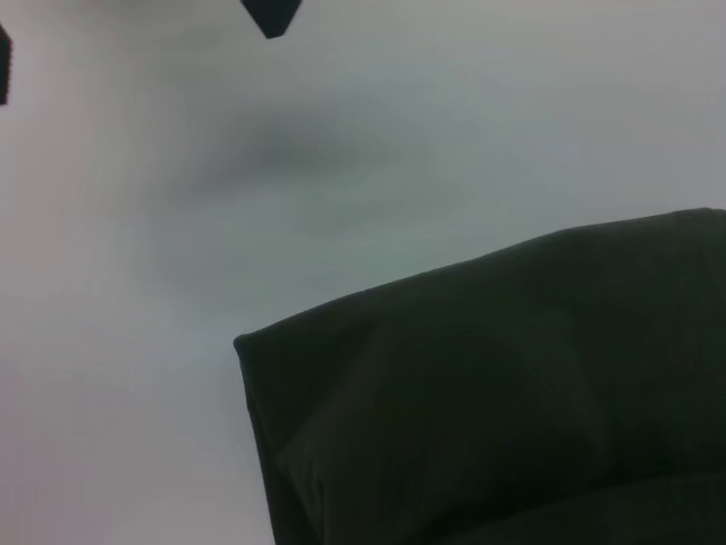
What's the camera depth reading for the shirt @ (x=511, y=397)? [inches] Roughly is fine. Depth: 10 inches.
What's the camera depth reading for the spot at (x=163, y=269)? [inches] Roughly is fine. Depth: 13 inches.
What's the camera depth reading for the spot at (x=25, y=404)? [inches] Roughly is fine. Depth: 12 inches.
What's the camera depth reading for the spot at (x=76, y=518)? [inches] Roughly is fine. Depth: 11 inches.
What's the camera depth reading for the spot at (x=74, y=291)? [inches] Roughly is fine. Depth: 13 inches.
